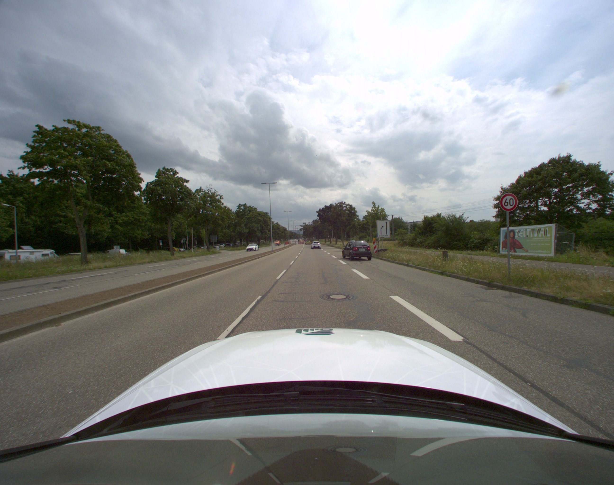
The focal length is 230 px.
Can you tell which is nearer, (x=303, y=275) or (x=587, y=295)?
(x=587, y=295)

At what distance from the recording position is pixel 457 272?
9.61 m

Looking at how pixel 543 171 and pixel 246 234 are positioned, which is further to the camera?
pixel 246 234

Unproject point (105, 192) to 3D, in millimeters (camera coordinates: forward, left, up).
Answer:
(21329, 19103, 4462)

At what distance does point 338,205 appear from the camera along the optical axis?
47033 millimetres

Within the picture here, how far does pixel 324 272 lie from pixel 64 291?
10.4m

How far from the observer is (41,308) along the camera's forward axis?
5333 mm

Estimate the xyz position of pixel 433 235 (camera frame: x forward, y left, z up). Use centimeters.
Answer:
(4226, -2240, 100)

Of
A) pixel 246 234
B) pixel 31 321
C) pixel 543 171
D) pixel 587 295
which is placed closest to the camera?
pixel 31 321

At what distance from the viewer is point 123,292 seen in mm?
7001

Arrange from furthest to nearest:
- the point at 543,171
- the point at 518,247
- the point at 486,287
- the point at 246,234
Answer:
the point at 246,234
the point at 543,171
the point at 518,247
the point at 486,287

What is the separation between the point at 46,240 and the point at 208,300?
48749 mm

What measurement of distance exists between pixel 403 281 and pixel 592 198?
32917 mm

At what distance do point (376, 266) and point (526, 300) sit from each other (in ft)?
26.8

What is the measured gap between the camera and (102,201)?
21.5m

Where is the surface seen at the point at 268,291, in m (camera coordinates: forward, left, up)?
(7.31, 1.38, -1.59)

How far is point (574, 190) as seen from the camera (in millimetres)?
26988

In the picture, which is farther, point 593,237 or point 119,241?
point 119,241

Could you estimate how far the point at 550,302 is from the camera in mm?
5671

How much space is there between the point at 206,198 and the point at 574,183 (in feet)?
169

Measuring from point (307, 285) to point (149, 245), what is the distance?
2762 inches

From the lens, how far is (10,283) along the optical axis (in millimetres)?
12856

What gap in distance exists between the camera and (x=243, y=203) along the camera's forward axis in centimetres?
7797
